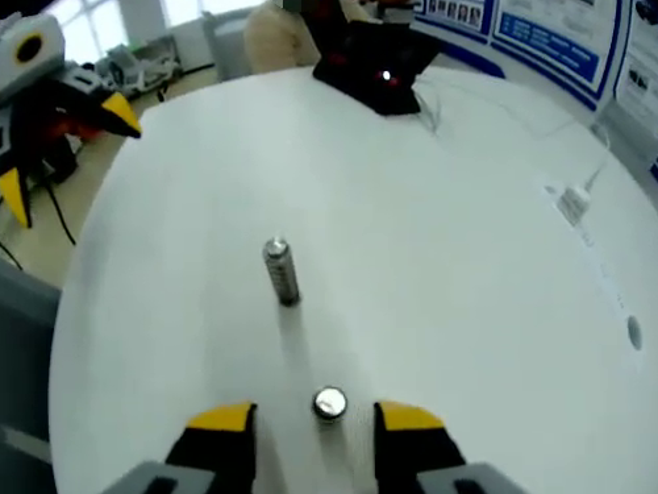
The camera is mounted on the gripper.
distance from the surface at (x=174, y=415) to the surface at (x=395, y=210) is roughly 0.23 meters
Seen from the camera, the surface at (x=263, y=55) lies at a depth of 0.62 meters.
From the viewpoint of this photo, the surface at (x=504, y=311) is 0.18 meters away.
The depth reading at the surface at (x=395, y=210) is 0.24 meters.
